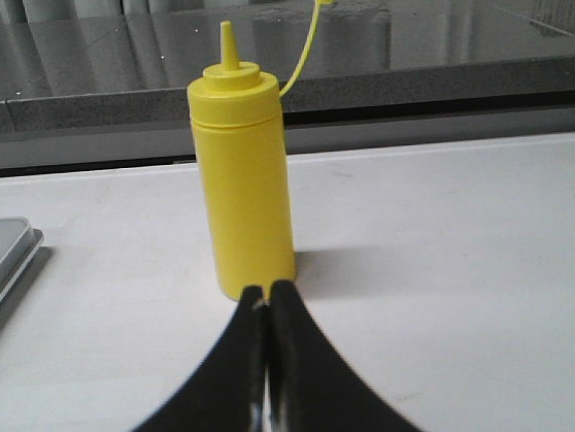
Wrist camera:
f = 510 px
(1) By how much should the gripper move forward to bring its tips level with the bottle located at <235, 107>? No need to be exact. Write numbers in words.
Solution: Twenty-two centimetres.
(2) Left or right of the gripper: the bottle located at <235, 107>?
Solution: Left.
